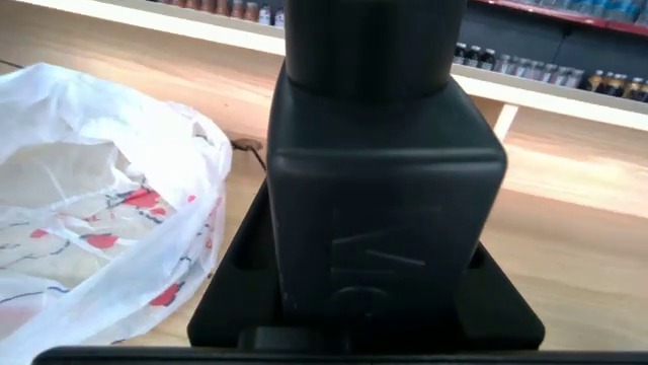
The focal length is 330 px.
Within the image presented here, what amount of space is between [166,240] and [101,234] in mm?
100

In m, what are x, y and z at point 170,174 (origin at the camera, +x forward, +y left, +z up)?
(0.380, 0.169, 0.012)

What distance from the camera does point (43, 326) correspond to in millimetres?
190

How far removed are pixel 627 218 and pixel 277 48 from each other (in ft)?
1.995

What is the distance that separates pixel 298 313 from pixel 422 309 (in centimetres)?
2.6

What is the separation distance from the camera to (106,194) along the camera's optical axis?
365 millimetres

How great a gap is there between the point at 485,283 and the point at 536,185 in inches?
22.48

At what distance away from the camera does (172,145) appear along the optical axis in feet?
1.280

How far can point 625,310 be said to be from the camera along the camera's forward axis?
13.61 inches

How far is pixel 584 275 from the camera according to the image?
15.25 inches

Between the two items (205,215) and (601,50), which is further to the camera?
(601,50)

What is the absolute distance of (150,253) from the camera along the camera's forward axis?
24.9 centimetres

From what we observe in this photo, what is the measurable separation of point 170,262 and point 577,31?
92.89 inches

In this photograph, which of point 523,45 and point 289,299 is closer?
point 289,299

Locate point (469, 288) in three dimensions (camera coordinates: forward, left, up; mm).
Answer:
(75, -35, -23)

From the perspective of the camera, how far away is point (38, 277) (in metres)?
0.262

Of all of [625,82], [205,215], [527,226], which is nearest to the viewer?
[205,215]

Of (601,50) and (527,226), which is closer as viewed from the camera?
(527,226)

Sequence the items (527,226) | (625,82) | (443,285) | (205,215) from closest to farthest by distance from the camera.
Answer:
(443,285) < (205,215) < (527,226) < (625,82)

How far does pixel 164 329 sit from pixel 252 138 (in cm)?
36.9

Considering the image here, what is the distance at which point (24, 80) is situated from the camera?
325 mm

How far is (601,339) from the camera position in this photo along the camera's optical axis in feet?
1.021

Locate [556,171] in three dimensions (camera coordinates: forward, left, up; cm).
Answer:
(52.7, -38.8, 2.3)
